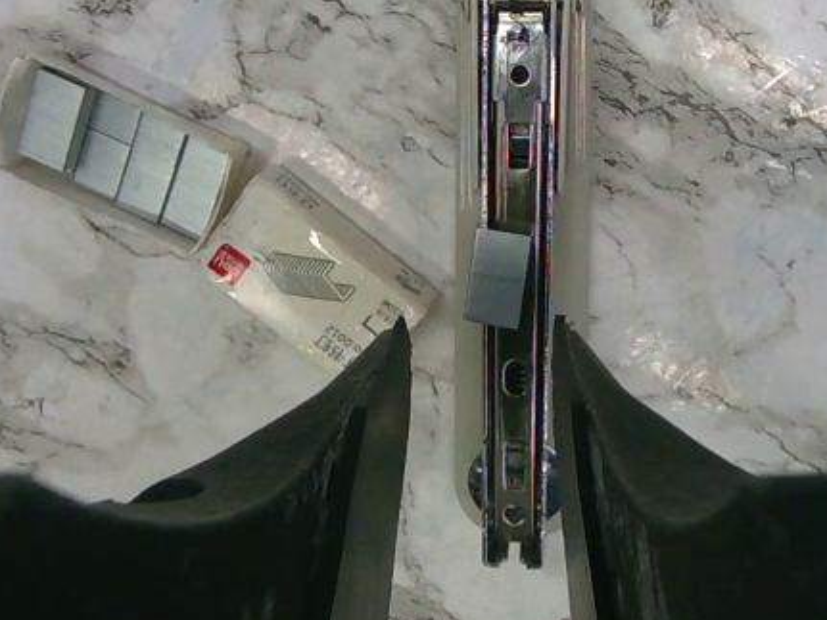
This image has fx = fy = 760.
fingers to the cream-white box seen at column 286, row 254 forward along the approach axis: 1.5 inches
the cream-white box seen at column 286, row 254 offset from gripper (L/R): 2.0 inches to the left
